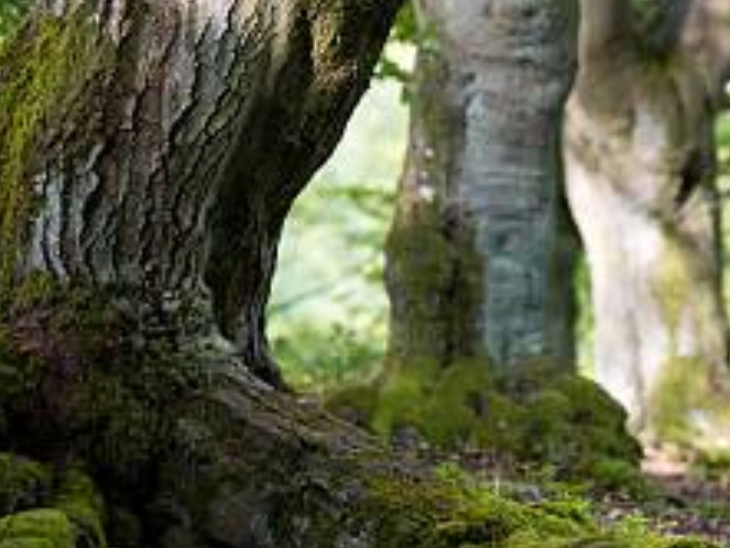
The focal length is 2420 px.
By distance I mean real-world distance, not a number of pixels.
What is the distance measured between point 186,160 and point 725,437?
8.61 metres

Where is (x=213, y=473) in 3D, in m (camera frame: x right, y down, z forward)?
(-0.47, 0.62, 7.71)

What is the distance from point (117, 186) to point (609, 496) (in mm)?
4528

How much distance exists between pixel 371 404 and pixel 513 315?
998 millimetres

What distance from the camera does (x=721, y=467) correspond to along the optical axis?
14789mm

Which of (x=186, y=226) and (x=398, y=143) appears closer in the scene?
(x=186, y=226)

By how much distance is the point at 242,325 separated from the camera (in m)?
8.41

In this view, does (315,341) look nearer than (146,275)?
No

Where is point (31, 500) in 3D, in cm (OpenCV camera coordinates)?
(-100, 68, 752)

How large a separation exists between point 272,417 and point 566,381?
547cm

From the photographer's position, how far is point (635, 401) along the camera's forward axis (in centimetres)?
1648

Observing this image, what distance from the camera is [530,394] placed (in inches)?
519

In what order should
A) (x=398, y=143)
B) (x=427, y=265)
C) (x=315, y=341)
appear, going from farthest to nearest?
(x=398, y=143)
(x=315, y=341)
(x=427, y=265)

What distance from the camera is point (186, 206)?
793cm

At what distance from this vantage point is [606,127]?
54.8 feet

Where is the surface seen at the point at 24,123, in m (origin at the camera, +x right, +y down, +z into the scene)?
(-1.11, -0.50, 8.06)

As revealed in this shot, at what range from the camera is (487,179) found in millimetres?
13545

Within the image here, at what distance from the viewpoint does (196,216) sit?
7952 mm

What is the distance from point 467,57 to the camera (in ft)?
44.6

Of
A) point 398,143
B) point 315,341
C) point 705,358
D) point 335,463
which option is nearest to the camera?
point 335,463

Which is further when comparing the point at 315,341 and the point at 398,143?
the point at 398,143

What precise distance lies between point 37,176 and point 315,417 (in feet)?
3.92

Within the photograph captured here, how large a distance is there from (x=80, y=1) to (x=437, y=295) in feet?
18.3
